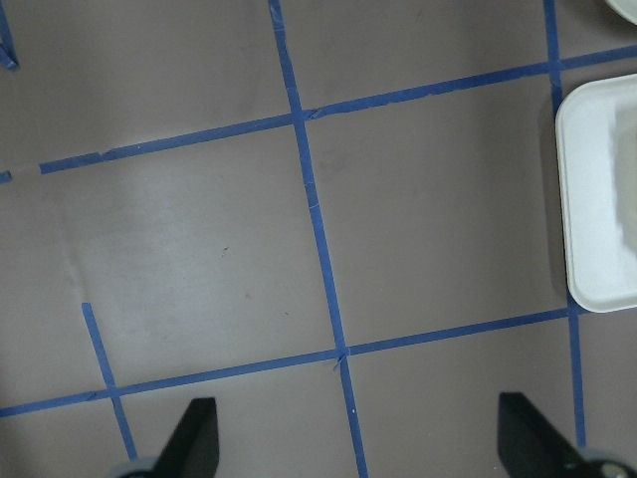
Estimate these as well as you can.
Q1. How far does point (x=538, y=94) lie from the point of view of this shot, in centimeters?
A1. approx. 42.3 cm

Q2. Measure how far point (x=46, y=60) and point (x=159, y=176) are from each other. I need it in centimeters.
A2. approx. 14.3 cm

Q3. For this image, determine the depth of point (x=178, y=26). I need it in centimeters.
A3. approx. 41.1 cm

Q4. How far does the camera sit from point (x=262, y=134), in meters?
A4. approx. 0.431 m

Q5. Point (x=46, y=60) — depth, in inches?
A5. approx. 16.4 in

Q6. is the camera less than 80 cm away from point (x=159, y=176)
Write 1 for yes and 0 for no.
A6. 1

